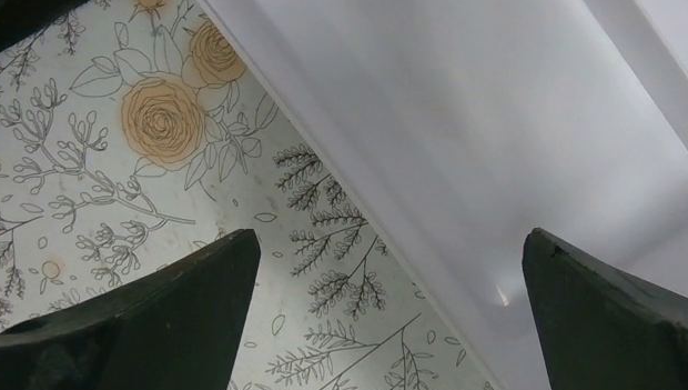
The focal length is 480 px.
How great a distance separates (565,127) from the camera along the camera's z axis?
0.590 ft

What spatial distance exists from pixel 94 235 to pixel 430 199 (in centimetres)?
15.7

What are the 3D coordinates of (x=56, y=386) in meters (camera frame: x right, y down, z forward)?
(-0.037, 0.025, 0.067)

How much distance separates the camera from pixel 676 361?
6.5cm

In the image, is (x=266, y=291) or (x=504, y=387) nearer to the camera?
(x=504, y=387)

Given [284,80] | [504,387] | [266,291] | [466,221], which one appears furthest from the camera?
[266,291]

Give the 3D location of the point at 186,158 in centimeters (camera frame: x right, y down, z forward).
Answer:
(-6.8, -1.6, 21.7)

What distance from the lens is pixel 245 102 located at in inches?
8.12

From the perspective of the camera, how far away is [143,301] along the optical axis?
0.308ft

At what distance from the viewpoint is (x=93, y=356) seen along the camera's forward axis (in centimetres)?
7.4

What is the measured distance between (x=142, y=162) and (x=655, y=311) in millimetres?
206

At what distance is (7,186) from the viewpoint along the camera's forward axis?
0.788ft

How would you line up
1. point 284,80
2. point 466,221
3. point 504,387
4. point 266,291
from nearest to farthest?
point 504,387, point 284,80, point 466,221, point 266,291

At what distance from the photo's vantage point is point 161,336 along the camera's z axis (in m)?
0.09

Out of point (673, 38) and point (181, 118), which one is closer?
point (673, 38)

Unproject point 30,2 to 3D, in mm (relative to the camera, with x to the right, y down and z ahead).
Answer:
(-126, -78, 204)

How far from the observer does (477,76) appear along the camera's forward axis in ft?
0.60

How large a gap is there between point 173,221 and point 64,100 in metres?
0.07

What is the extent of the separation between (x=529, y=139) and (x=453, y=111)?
3.2 cm

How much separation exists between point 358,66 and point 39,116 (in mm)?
149

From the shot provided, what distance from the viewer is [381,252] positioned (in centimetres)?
20.8

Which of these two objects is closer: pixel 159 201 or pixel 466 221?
pixel 466 221
